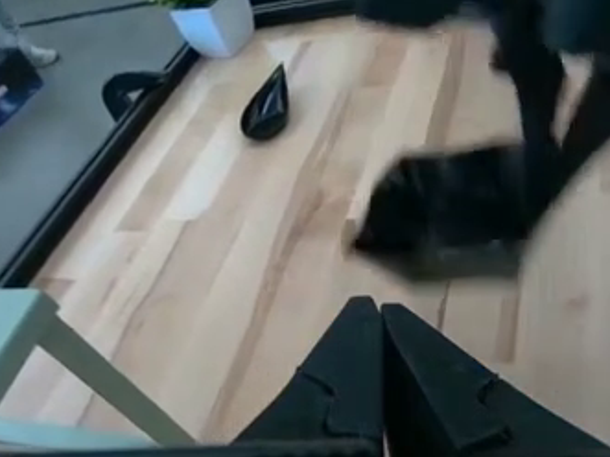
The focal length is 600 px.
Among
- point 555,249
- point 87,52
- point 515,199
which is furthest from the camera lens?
point 87,52

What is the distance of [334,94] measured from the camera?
573 millimetres

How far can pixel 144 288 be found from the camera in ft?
1.541

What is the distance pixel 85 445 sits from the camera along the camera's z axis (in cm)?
38.1

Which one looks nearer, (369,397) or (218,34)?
(369,397)

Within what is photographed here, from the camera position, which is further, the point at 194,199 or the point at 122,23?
the point at 122,23

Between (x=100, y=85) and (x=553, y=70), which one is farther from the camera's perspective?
(x=100, y=85)

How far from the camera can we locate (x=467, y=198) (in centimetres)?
26.1

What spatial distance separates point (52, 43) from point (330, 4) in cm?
337.3

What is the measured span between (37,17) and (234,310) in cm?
422.9

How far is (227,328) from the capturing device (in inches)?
16.21

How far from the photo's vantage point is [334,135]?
52.8 cm

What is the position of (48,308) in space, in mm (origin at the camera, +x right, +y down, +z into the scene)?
(-108, 34, 256)

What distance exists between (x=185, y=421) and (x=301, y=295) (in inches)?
4.30

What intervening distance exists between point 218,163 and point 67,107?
2.598 metres

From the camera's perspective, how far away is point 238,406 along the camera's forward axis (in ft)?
1.199

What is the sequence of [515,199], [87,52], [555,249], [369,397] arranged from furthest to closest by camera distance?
[87,52] → [555,249] → [515,199] → [369,397]

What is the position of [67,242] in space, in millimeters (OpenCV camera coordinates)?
(-214, 12, 547)

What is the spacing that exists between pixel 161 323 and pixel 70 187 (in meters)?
0.217

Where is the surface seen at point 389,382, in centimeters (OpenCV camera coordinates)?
(1.2, 2.2, 8.5)

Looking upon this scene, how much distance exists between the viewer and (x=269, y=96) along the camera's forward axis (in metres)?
0.572

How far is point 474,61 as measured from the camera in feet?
1.764

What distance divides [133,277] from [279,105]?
0.208 meters
